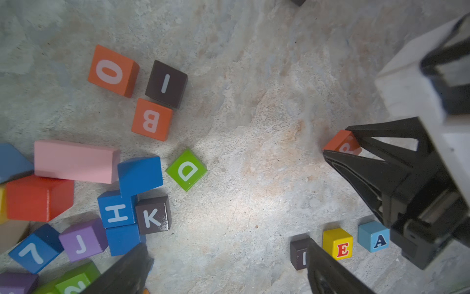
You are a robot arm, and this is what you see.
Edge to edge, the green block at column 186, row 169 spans 1.2 in.
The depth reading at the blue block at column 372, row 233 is 8.5 in.
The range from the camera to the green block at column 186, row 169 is 6.3 in.
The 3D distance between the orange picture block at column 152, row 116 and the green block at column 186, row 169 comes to 2.1 in.
